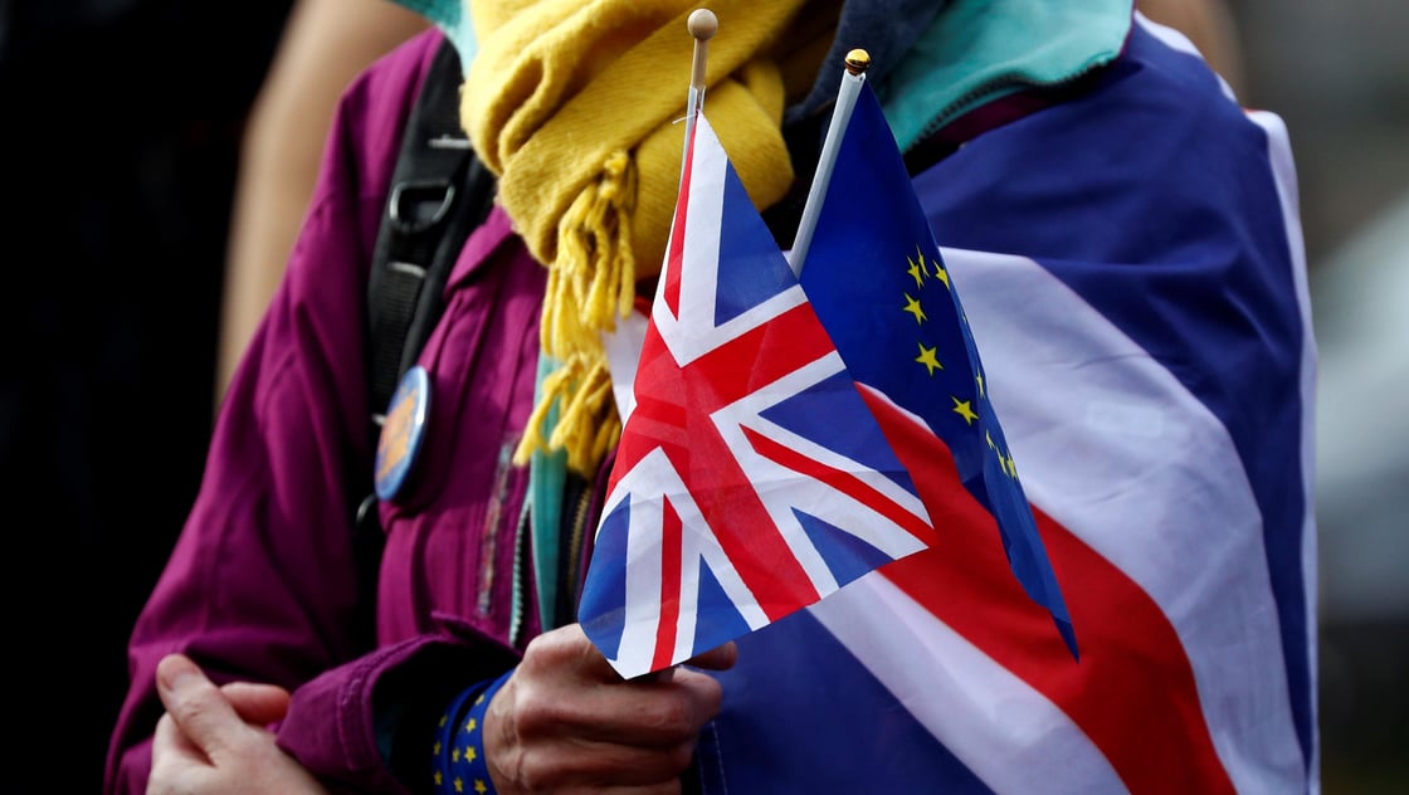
Range to the small handheld flag at <912, 331>? No need to be exact. 841 mm
If I drew a straight line from the round badge at <401, 432> to the black backpack strap at <415, 267>, how long would it be? No need to be exact. 92 mm
how long is the thing, the round badge at <401, 432>
No need to be exact. 63 mm
camera to the black backpack strap at <415, 267> distance pls
No need to be exact. 1123 mm
